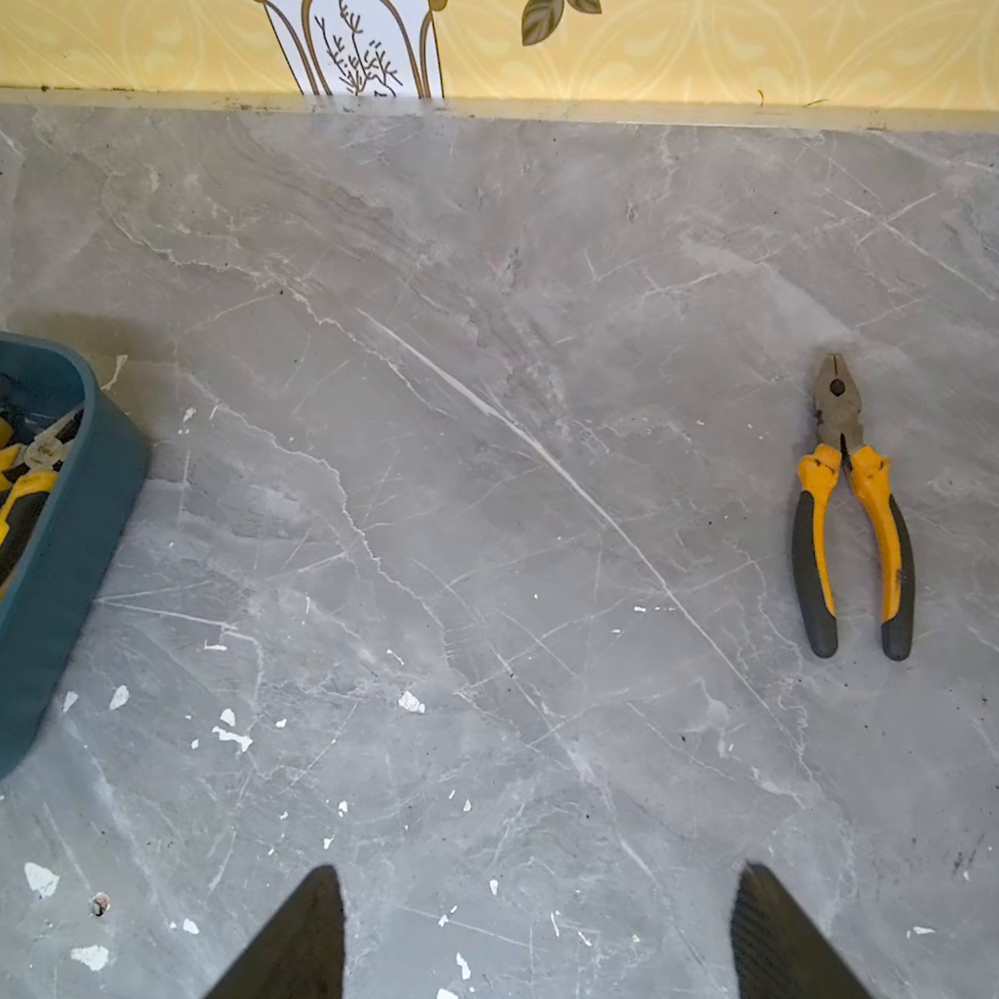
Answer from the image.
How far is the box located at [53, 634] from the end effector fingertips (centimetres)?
around 36.6 cm
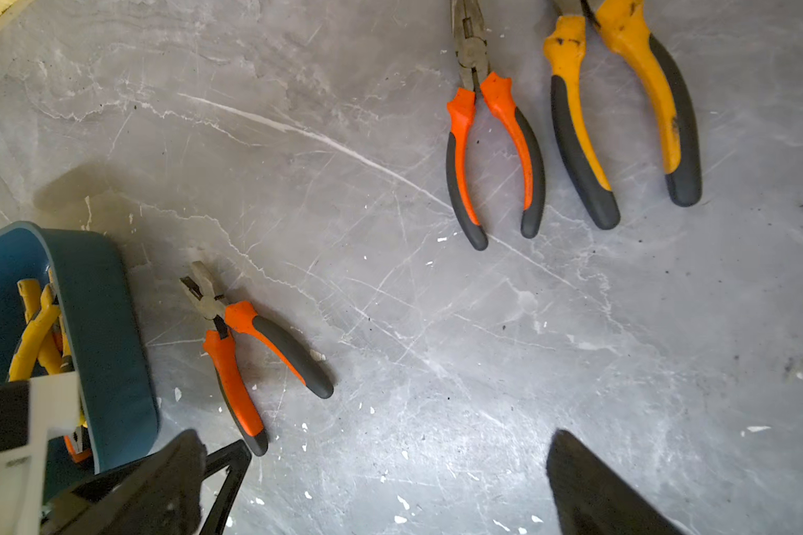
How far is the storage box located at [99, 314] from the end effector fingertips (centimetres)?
around 33.4 cm
